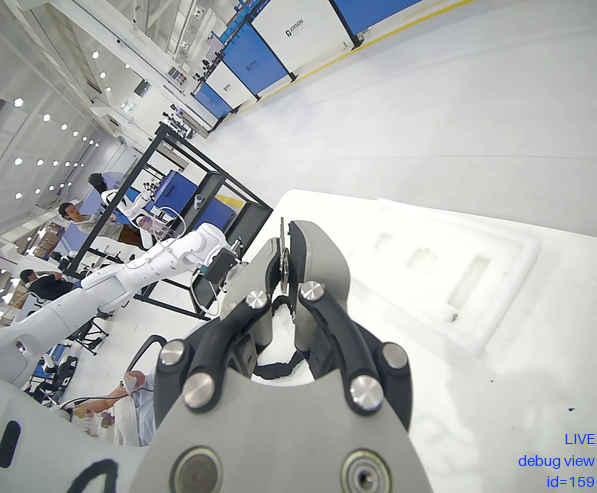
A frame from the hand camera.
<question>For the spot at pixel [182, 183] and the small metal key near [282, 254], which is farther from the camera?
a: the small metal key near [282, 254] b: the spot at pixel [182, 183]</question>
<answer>b</answer>
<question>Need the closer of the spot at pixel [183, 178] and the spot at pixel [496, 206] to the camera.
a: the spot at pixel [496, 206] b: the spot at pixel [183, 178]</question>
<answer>a</answer>
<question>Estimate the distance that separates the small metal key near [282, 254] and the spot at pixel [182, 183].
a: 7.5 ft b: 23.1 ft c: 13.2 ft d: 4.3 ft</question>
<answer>a</answer>
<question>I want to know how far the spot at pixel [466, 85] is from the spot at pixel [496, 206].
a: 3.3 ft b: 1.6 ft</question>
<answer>a</answer>
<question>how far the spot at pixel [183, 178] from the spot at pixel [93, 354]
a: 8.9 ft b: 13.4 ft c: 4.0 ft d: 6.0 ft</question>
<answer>b</answer>
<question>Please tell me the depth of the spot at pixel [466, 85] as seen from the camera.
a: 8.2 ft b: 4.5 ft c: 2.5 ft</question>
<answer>b</answer>
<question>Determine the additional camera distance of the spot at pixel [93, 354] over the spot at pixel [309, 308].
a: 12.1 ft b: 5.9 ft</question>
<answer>a</answer>
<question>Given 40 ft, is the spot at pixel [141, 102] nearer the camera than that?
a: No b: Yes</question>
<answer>b</answer>
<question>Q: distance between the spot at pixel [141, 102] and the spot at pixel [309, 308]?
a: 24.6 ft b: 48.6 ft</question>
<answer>a</answer>
